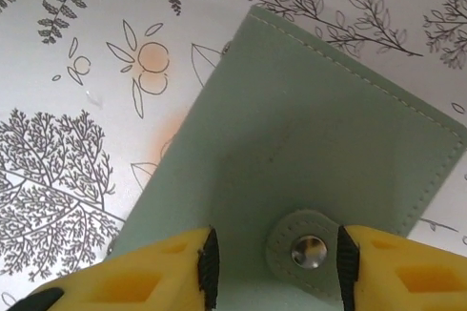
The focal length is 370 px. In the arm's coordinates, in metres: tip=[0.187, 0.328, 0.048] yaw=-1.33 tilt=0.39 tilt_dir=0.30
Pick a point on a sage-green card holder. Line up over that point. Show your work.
Sage-green card holder: pixel (297, 144)
Where the gripper would land: (279, 227)
Error right in the image ~ 0.005 m
Error up in the image ~ 0.024 m
Image right, in the arm's axes = (cos(yaw), sin(yaw)) = (cos(-1.33), sin(-1.33)) = (0.238, -0.971)
Image up, in the arm's axes = (-sin(yaw), cos(yaw)) = (0.971, 0.238)
Move = error right * image right + error up * image up = 0.005 * (0.238, -0.971) + 0.024 * (0.971, 0.238) = (0.024, 0.001) m
New position = tip + move = (0.187, 0.328) + (0.024, 0.001) = (0.211, 0.329) m
Length of the move = sqrt(0.024**2 + 0.001**2) = 0.024 m
Lined up before the move (within 0.02 m)? 0.024 >= 0.02, so no
